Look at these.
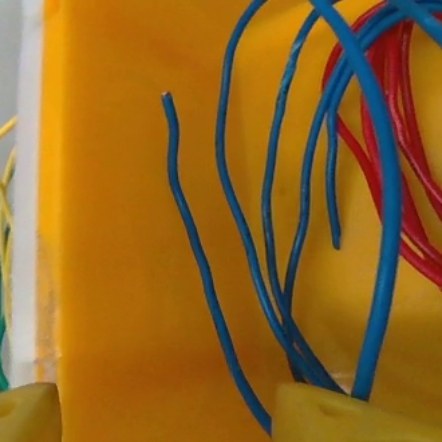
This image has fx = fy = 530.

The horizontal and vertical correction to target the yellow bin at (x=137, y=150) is 0.7 centimetres to the left and 2.8 centimetres up.
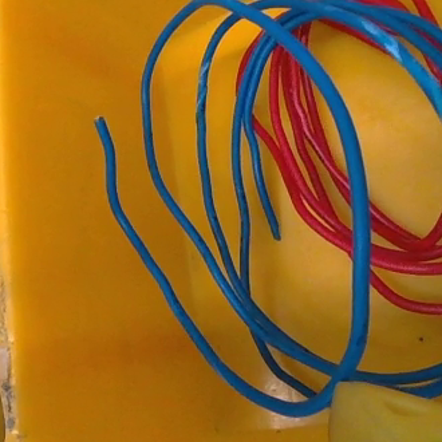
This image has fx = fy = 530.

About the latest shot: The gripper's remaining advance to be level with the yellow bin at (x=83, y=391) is 2.4 centimetres.
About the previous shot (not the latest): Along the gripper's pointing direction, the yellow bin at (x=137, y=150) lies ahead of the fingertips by 5.7 centimetres.
